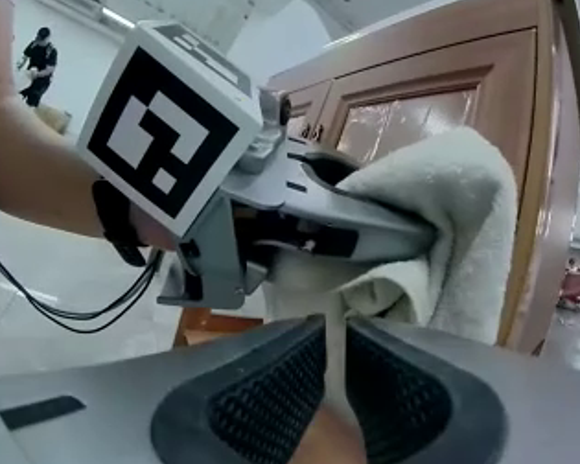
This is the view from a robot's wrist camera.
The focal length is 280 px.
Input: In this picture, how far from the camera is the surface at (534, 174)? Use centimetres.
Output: 13.3 centimetres.
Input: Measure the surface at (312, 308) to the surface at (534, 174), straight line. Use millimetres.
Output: 181 millimetres.
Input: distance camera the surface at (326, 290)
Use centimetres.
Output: 19.1 centimetres.
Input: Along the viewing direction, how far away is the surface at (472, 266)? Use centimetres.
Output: 13.8 centimetres.
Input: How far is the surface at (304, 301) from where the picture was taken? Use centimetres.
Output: 20.6 centimetres.
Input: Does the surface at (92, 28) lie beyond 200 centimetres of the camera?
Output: Yes.
